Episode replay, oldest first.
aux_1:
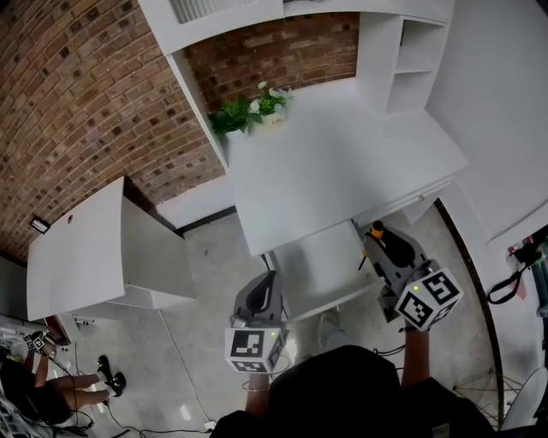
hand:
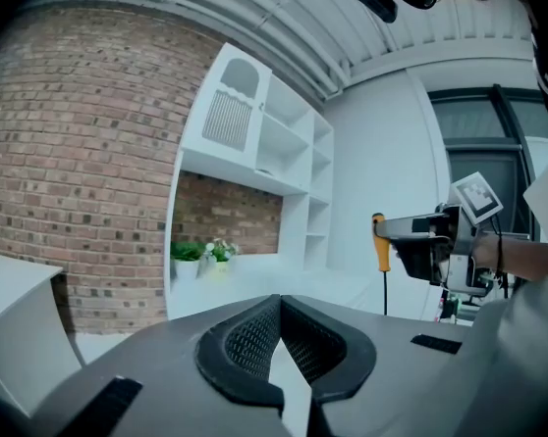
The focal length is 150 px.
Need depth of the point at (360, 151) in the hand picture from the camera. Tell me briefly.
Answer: That's 1193 mm.
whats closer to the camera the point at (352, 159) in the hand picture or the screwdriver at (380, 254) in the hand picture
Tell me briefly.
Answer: The screwdriver at (380, 254) in the hand picture, I think.
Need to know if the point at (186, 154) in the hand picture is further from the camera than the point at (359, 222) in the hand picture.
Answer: nope
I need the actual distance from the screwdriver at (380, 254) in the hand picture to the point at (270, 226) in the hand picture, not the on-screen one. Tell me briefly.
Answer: About 921 mm apart.
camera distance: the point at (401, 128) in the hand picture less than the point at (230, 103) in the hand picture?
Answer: nope
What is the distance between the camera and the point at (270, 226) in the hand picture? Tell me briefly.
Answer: Approximately 1098 mm.
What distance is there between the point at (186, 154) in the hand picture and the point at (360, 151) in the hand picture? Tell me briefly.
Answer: Looks like 1372 mm.
